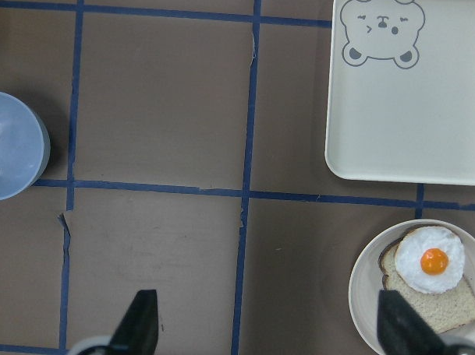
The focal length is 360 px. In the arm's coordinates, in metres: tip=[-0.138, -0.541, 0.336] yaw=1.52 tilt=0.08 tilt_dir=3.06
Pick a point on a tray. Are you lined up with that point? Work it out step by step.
Tray: pixel (405, 114)
Spot straight below the gripper: (245, 205)
Offset right in the image ≈ 0.220 m
Offset up in the image ≈ 0.124 m
Image right, in the arm's axes = (cos(yaw), sin(yaw)) = (cos(1.52), sin(1.52)) = (0.051, 0.999)
Image up, in the arm's axes = (-sin(yaw), cos(yaw)) = (-0.999, 0.051)
Move = offset right · image right + offset up · image up = 0.220 · (0.051, 0.999) + 0.124 · (-0.999, 0.051) = (-0.113, 0.226) m
Goal = tip + move = (-0.138, -0.541) + (-0.113, 0.226) = (-0.251, -0.315) m
Length of the move = √((-0.113)² + 0.226²) = 0.253 m
Lined up (within 0.02 m)? 0.253 ≥ 0.02, so no
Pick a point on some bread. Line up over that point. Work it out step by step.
Bread: pixel (448, 310)
Spot straight below the gripper: (245, 205)
Offset right in the image ≈ 0.271 m
Offset up in the image ≈ -0.141 m
Image right, in the arm's axes = (cos(yaw), sin(yaw)) = (cos(1.52), sin(1.52)) = (0.051, 0.999)
Image up, in the arm's axes = (-sin(yaw), cos(yaw)) = (-0.999, 0.051)
Move = offset right · image right + offset up · image up = 0.271 · (0.051, 0.999) + (-0.141) · (-0.999, 0.051) = (0.155, 0.264) m
Goal = tip + move = (-0.138, -0.541) + (0.155, 0.264) = (0.017, -0.277) m
Length of the move = √(0.155² + 0.264²) = 0.306 m
Already lined up (within 0.02 m)? 0.306 ≥ 0.02, so no
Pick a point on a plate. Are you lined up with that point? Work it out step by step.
Plate: pixel (365, 282)
Spot straight below the gripper: (245, 205)
Offset right in the image ≈ 0.164 m
Offset up in the image ≈ -0.108 m
Image right, in the arm's axes = (cos(yaw), sin(yaw)) = (cos(1.52), sin(1.52)) = (0.051, 0.999)
Image up, in the arm's axes = (-sin(yaw), cos(yaw)) = (-0.999, 0.051)
Move = offset right · image right + offset up · image up = 0.164 · (0.051, 0.999) + (-0.108) · (-0.999, 0.051) = (0.116, 0.158) m
Goal = tip + move = (-0.138, -0.541) + (0.116, 0.158) = (-0.022, -0.383) m
Length of the move = √(0.116² + 0.158²) = 0.196 m
Lined up (within 0.02 m)? 0.196 ≥ 0.02, so no
